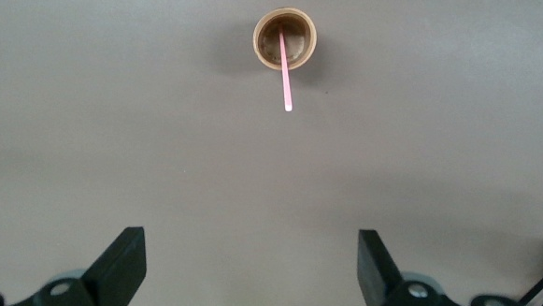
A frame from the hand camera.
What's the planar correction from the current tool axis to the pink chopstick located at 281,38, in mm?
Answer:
Right 18 mm, up 113 mm
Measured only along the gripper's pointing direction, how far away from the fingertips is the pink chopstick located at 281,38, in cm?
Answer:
35.9 cm
